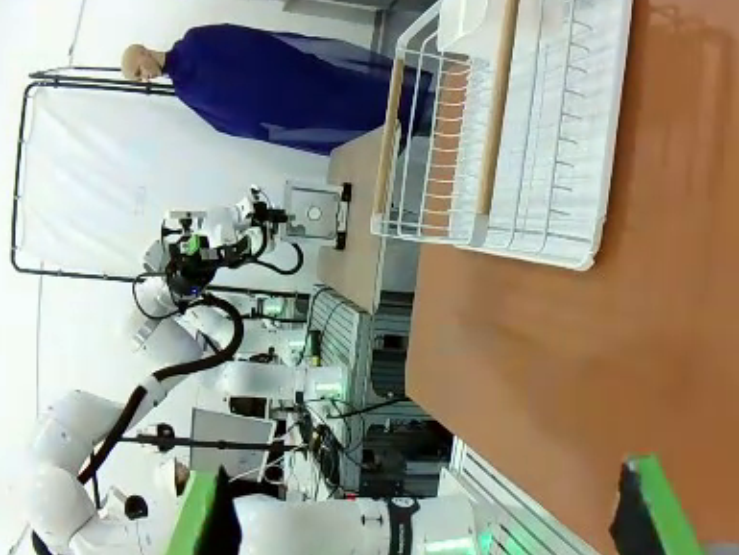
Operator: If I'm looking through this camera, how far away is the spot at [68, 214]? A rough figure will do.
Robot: 3.0 meters
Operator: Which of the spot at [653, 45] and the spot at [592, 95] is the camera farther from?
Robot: The spot at [592, 95]
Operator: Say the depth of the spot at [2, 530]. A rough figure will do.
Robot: 3.0 meters
